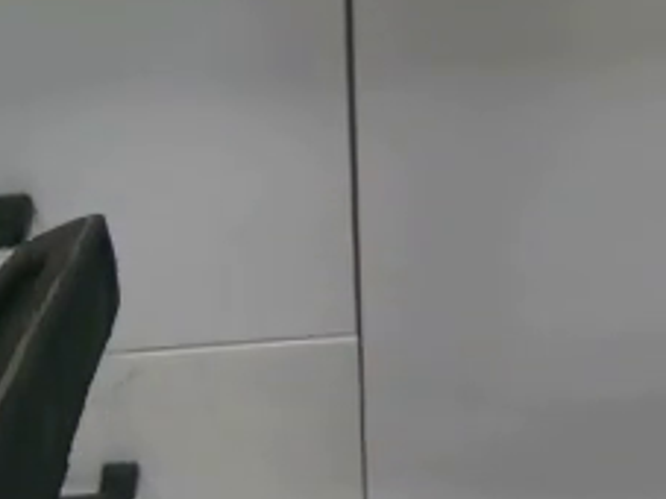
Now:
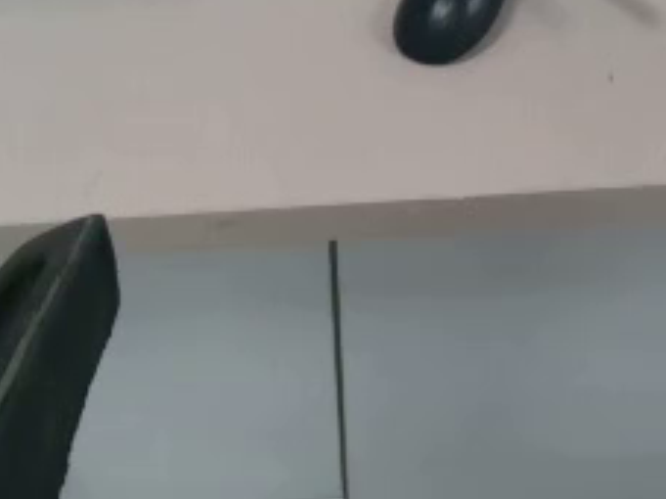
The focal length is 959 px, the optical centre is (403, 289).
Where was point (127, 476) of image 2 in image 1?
[135, 296]
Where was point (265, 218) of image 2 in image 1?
out of view
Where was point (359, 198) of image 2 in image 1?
out of view
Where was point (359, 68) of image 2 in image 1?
out of view
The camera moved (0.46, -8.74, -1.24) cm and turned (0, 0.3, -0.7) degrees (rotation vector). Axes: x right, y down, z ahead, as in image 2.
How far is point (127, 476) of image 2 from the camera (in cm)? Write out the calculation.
Match in image 1: (135, 296)
Lens distortion: small
With the camera's turn undone = (135, 296) rotated by (0, -0.3, 0.7) degrees = (130, 293)
Disparity in y = 293 - 476 = -183 px
Pixels from centre = 293 - 289 = 4 px
Depth = (focal length * move down - pixels from centre * move ahead) / disparity = (959 * (-8.74) - 4 * (-1.24)) / (-183) = (-8381.66 - (-4.96)) / (-183) = -8376.7 / (-183) = 45.8 cm
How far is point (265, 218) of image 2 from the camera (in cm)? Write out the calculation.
Match in image 1: out of view, so can't triangulate
Depth by eye: about 31.3 cm
